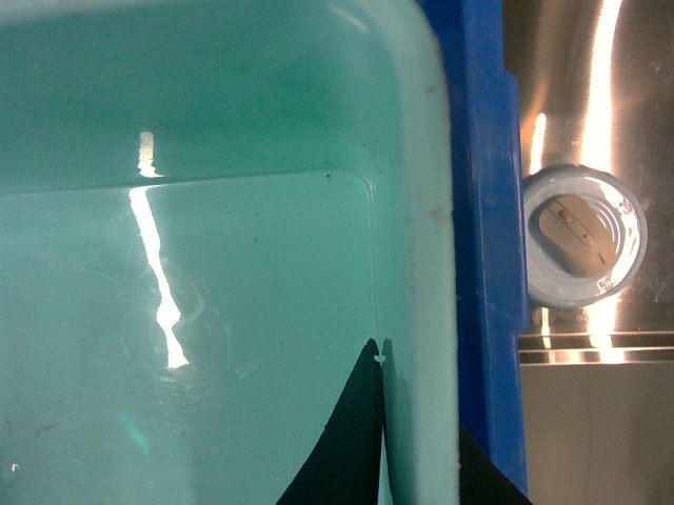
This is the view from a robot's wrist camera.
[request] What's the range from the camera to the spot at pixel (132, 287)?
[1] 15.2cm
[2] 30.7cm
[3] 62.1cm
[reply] [1] 15.2cm
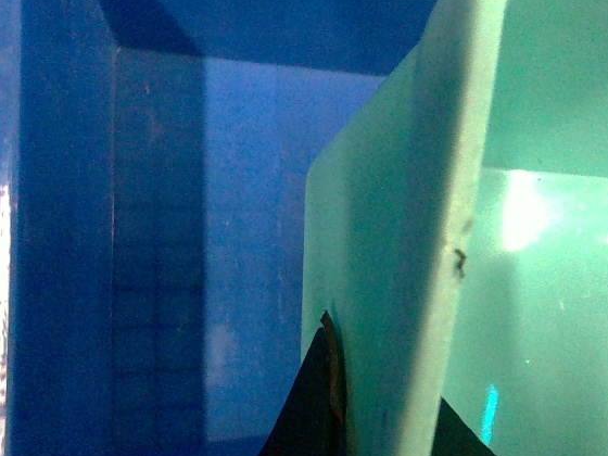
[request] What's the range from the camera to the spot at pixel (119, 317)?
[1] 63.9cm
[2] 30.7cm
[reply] [2] 30.7cm
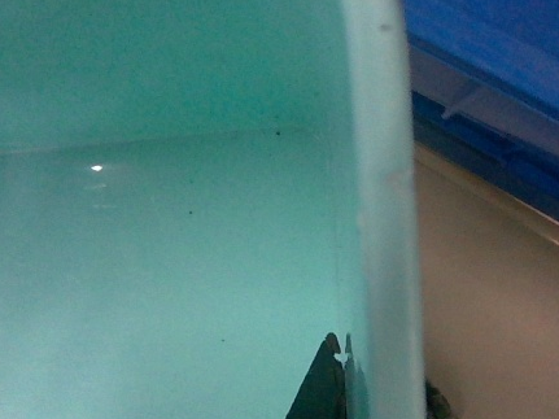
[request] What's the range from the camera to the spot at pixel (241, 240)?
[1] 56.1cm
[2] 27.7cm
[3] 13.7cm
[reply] [3] 13.7cm
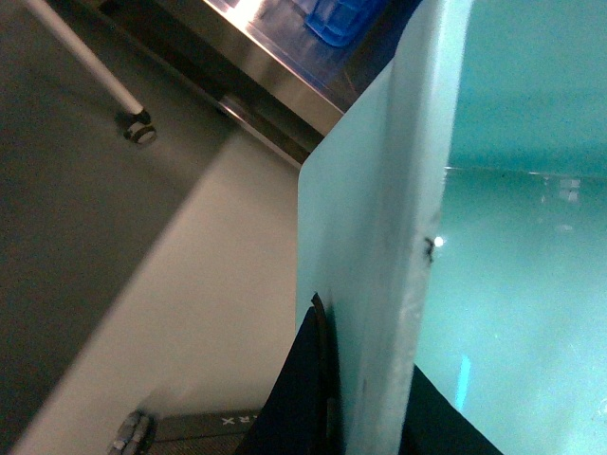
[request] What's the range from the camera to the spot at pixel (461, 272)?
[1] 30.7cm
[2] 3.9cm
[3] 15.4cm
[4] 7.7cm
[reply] [3] 15.4cm
